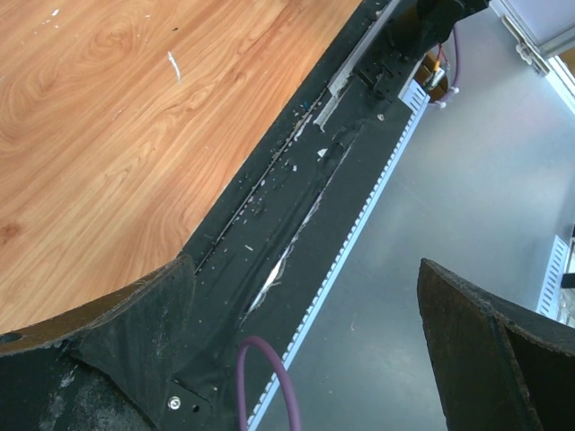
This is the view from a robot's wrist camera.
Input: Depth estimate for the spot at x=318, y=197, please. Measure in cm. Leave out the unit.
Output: 43.7
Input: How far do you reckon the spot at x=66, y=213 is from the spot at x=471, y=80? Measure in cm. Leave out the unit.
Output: 59.7
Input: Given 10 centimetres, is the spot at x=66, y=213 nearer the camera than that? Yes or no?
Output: no
